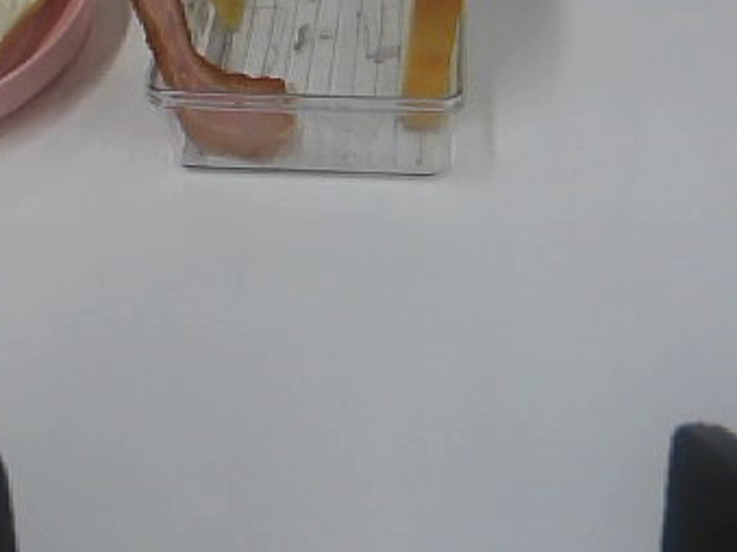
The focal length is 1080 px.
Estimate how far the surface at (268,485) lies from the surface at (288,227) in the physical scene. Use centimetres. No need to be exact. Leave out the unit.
12
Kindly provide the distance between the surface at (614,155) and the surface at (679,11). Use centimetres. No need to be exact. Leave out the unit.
11
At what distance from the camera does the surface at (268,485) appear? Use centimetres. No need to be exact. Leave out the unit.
38
